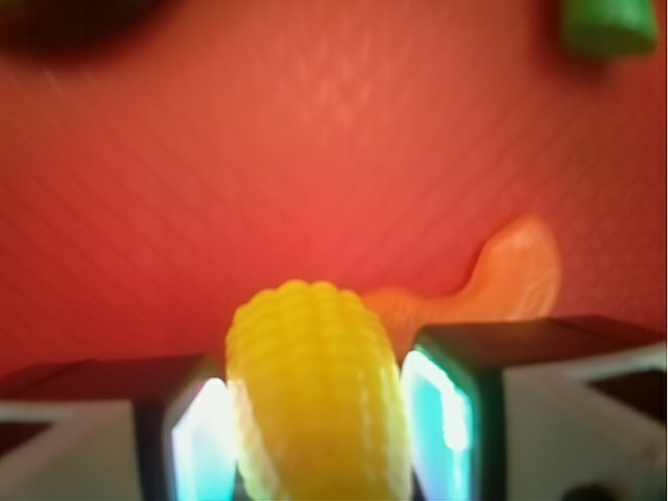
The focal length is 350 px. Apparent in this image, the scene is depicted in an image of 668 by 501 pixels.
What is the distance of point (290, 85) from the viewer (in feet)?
0.29

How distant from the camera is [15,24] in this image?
0.246 ft

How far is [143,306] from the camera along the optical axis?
0.10 m

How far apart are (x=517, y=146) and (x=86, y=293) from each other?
0.13 m

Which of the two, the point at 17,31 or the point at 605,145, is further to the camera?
the point at 605,145

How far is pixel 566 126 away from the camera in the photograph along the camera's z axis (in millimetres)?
98

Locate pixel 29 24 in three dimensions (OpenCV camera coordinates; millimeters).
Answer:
(-74, -59, 77)

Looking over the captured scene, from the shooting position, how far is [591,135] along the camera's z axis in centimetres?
9.9

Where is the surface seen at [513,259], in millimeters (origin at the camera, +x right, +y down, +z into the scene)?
(58, 1, 100)

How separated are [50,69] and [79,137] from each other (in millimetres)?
20

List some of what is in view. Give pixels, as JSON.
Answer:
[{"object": "yellow corn cob", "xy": [314, 385]}]

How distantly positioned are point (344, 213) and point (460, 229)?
3.5cm

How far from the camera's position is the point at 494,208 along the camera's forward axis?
10.1 centimetres

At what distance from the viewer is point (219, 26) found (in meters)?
0.09

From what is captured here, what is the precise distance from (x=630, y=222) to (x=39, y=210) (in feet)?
0.60

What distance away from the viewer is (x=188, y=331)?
0.10 meters
